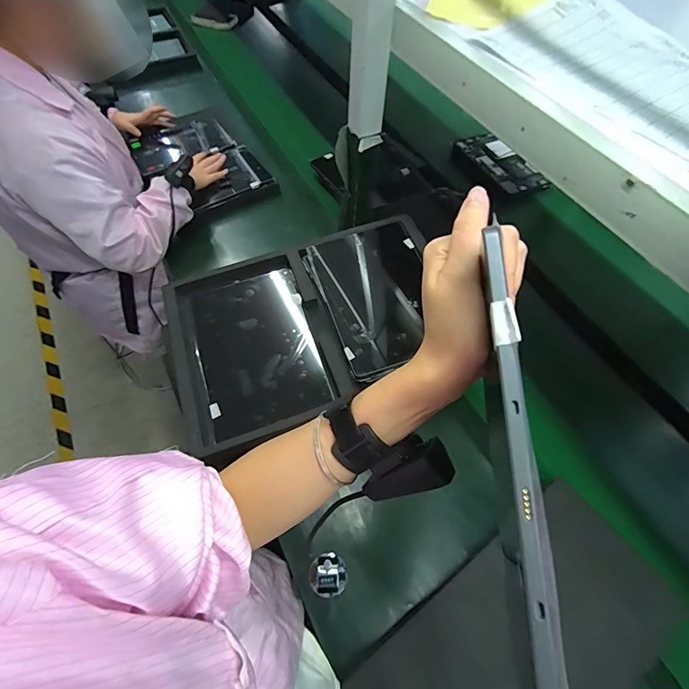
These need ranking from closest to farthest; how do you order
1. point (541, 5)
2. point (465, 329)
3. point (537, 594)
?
point (537, 594) < point (465, 329) < point (541, 5)

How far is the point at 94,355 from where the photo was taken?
1.67 m

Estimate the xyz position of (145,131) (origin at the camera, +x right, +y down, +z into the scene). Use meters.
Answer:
(-0.558, -0.598, 1.128)

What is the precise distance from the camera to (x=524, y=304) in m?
1.19

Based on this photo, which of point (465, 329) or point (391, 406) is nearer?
point (465, 329)

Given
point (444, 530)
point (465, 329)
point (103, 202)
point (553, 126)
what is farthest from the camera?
point (103, 202)

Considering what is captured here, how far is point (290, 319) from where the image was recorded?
61.9cm

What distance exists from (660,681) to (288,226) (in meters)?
1.01

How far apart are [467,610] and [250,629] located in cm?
28.3

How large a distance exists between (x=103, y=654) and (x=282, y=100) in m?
2.10

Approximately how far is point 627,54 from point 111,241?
0.85 metres

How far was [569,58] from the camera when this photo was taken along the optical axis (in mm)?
451

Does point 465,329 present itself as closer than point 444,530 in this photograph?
Yes

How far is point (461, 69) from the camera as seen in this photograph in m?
0.45

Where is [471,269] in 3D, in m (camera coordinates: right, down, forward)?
(0.070, -0.041, 0.220)

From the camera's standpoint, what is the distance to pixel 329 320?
0.60 meters

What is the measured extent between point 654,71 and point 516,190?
2.016ft

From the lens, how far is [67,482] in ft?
0.75

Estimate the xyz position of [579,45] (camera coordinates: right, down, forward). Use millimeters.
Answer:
(274, -349, 468)

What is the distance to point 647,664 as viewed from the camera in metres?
0.51

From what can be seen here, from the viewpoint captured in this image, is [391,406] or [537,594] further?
[391,406]

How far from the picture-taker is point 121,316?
3.572ft

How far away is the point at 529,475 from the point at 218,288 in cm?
58.8
